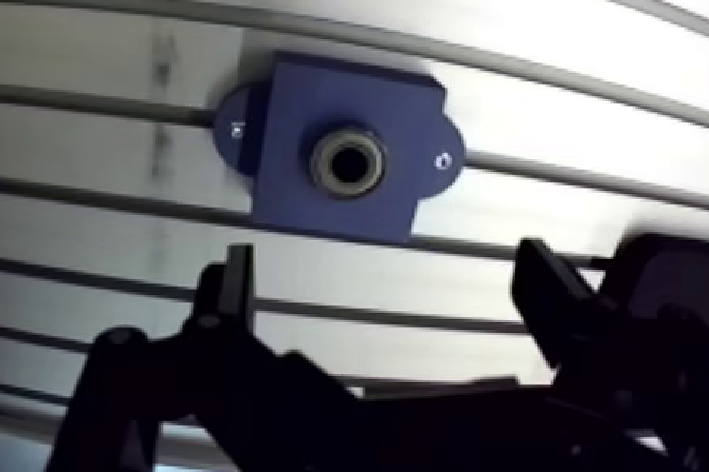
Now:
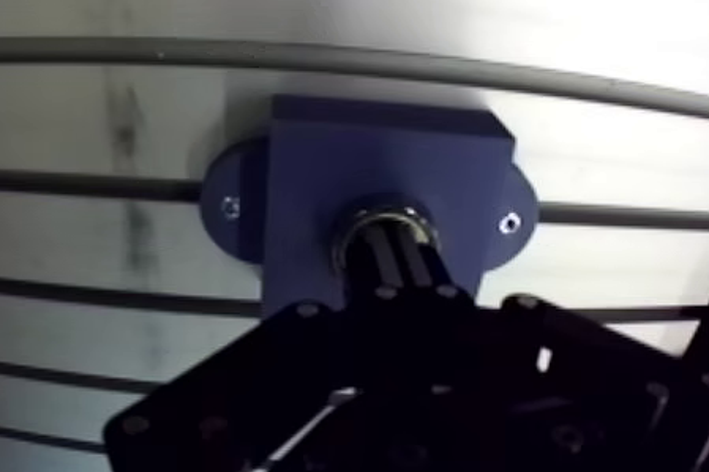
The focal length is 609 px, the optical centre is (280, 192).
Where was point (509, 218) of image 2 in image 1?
[442, 157]
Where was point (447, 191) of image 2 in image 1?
[397, 126]
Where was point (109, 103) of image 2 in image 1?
[154, 45]
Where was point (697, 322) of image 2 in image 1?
[603, 273]
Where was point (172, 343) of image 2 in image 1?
[174, 247]
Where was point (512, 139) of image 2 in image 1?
[444, 91]
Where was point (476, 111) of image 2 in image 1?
[421, 75]
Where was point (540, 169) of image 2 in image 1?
[469, 124]
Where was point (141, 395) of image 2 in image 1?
[139, 296]
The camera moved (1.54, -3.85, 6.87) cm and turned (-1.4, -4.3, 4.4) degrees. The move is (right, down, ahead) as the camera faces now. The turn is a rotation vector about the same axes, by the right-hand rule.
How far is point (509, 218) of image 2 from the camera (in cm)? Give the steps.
Match in image 1: (442, 157)
Lens distortion: too large to triangulate
Depth by eye ~ 20.5 cm
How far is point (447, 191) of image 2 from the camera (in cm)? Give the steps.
Match in image 1: (397, 126)
Lens distortion: small
Without the rotation = (397, 126) rotated by (1.4, 4.3, -4.4) degrees = (439, 99)
Parallax in y = 99 - 191 = -92 px
Pixels from centre = 99 - 192 = -93 px
Depth = (focal length * move down - pixels from centre * move ahead) / parallax = (609 * (-3.85) - (-93) * 6.87) / (-92) = (-2344.65 - (-638.91)) / (-92) = -1705.74 / (-92) = 18.5 cm
